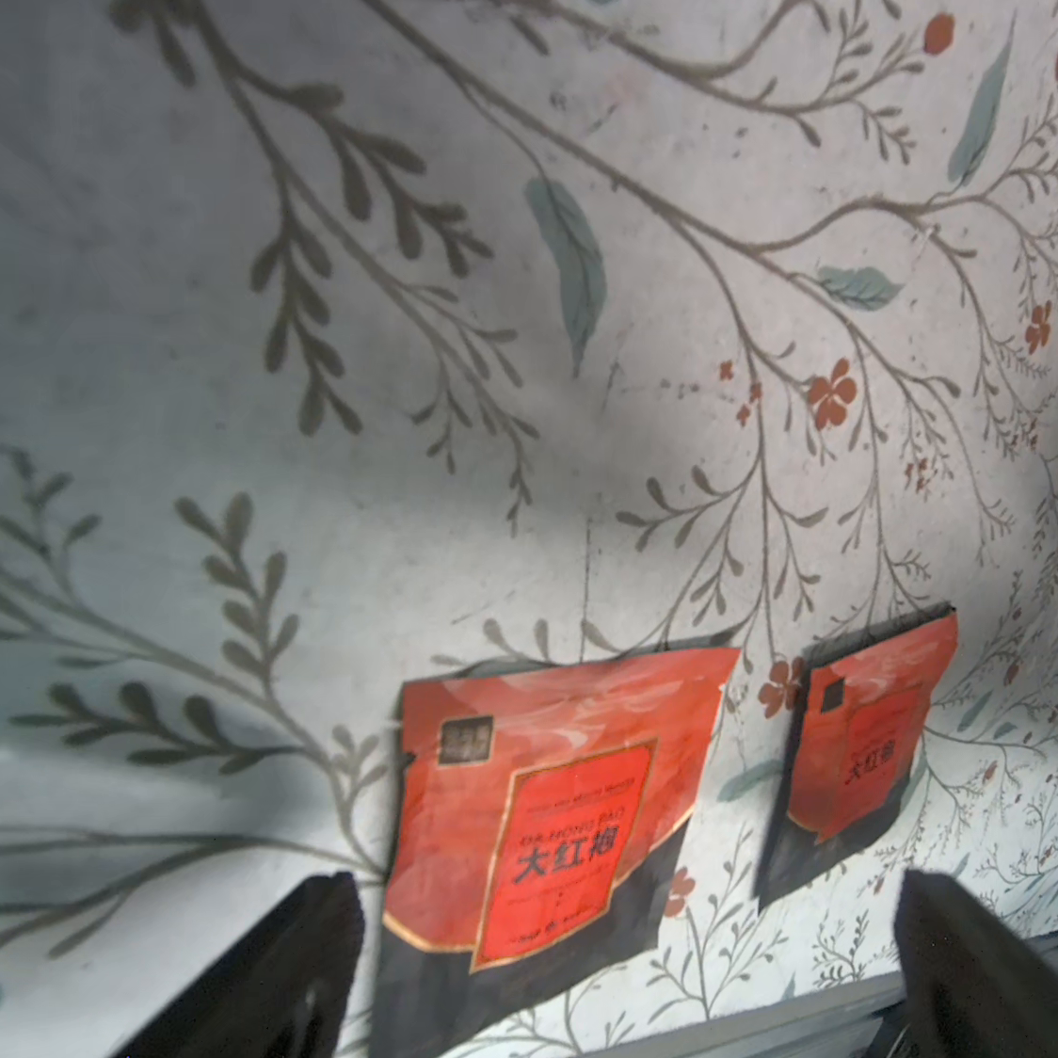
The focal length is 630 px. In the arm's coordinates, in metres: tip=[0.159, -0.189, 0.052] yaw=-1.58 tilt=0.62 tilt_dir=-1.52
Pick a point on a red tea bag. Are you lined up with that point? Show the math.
Red tea bag: pixel (547, 823)
Where the gripper would land if it went straight down: (507, 753)
Error right in the image ≈ 0.006 m
Error up in the image ≈ -0.020 m
Image right, in the arm's axes = (cos(yaw), sin(yaw)) = (cos(-1.58), sin(-1.58)) = (-0.009, -1.000)
Image up, in the arm's axes = (-sin(yaw), cos(yaw)) = (1.000, -0.009)
Move = error right × image right + error up × image up = 0.006 × (-0.009, -1.000) + (-0.020) × (1.000, -0.009) = (-0.020, -0.006) m
Target = tip + move = (0.159, -0.189) + (-0.020, -0.006) = (0.139, -0.195) m
Distance to move = √((-0.020)² + (-0.006)²) = 0.021 m
Lined up (within 0.02 m)? 0.021 ≥ 0.02, so no
